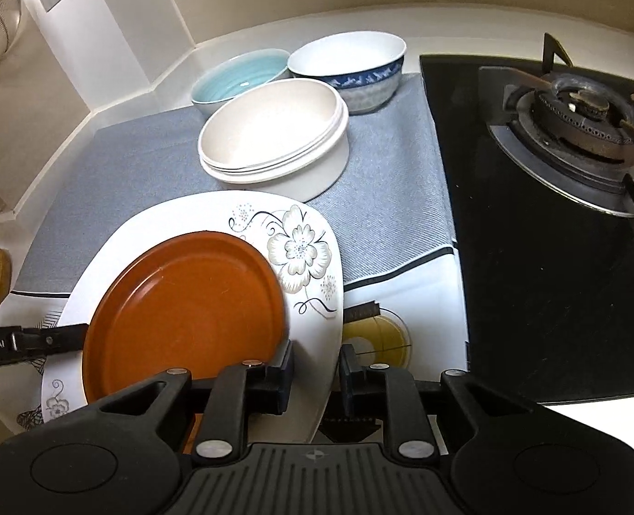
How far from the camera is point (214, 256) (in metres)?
0.198

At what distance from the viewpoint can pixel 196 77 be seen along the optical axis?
1.683 feet

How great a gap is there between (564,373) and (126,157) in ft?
1.652

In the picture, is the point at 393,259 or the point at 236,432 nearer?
the point at 236,432

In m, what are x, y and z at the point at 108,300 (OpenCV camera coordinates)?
(-0.134, 0.027, 0.192)

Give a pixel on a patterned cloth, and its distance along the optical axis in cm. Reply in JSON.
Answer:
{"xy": [380, 333], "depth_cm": 17.9}

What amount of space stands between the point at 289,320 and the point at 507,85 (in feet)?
0.841

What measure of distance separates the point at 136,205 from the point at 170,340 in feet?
0.692

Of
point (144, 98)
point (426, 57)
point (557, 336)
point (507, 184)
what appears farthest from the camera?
point (144, 98)

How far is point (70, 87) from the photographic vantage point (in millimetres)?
410

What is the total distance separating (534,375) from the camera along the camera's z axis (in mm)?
153

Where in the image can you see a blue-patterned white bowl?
(352,71)

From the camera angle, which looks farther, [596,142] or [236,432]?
[596,142]

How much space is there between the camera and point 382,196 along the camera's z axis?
0.246 metres

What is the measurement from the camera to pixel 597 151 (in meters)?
0.203

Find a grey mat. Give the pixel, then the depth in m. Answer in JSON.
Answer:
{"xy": [389, 182], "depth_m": 0.252}

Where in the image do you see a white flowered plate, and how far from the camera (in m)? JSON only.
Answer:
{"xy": [302, 246], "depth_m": 0.179}

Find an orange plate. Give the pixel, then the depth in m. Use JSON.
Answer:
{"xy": [182, 310], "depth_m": 0.188}

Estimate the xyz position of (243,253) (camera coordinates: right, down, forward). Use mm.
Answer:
(-40, -2, 186)

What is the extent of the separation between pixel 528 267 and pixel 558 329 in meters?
0.045

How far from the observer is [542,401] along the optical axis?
144mm

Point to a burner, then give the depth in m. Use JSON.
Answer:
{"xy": [573, 145], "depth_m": 0.219}

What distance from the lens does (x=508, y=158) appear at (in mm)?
246
